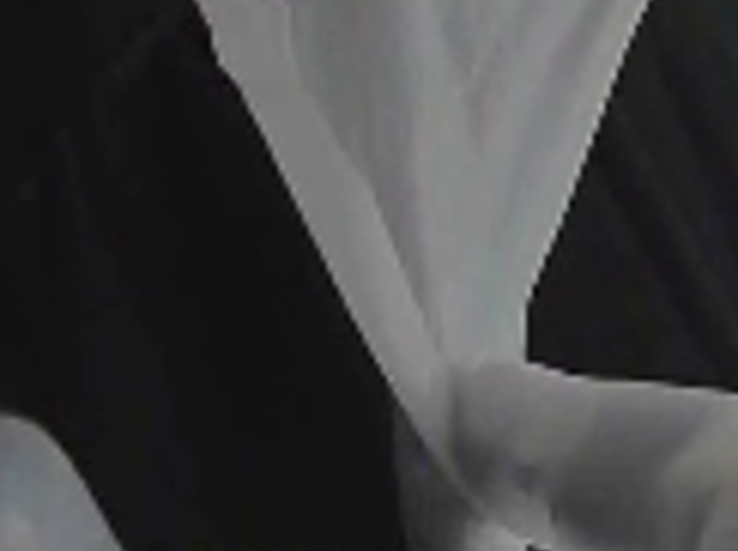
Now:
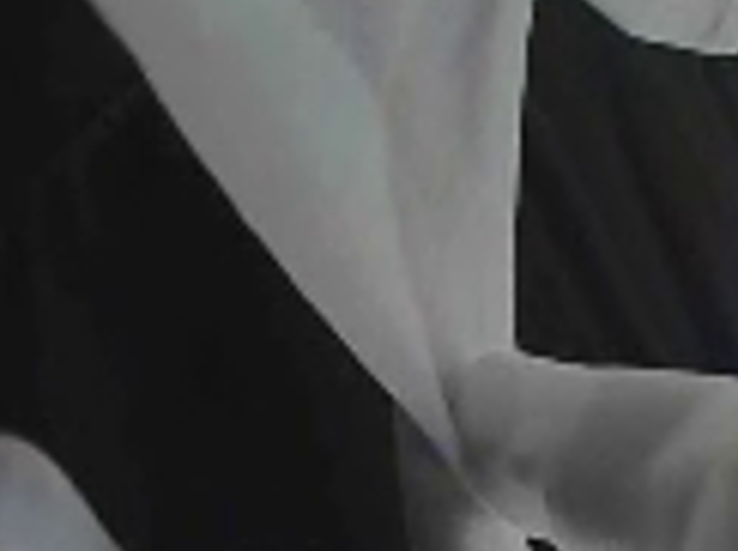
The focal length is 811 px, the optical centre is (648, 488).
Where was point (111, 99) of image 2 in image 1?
[134, 38]
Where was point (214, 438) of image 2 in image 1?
[258, 372]
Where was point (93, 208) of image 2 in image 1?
[123, 150]
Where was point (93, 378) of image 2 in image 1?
[132, 322]
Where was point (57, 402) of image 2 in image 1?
[94, 344]
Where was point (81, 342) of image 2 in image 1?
[118, 286]
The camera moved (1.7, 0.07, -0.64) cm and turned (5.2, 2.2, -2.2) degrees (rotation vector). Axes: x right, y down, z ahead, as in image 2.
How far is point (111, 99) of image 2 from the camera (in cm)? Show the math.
Match in image 1: (134, 38)
Lens distortion: too large to triangulate
Estimated depth ≈ 48.7 cm
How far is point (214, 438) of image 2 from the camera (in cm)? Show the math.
Match in image 1: (258, 372)
Lens distortion: too large to triangulate
Estimated depth ≈ 54.2 cm
